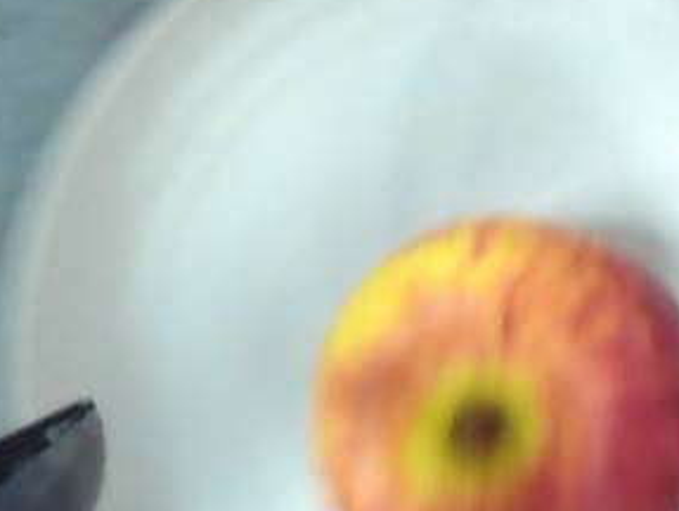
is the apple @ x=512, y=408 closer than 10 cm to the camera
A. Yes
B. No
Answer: B.
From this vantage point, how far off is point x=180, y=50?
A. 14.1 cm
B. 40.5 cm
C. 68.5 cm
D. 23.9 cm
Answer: D.
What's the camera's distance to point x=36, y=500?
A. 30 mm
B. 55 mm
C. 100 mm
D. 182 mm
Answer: C.
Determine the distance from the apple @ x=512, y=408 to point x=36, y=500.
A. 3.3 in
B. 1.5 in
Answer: A.
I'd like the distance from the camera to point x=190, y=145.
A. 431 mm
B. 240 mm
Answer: B.
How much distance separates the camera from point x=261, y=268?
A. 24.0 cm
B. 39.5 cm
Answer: A.
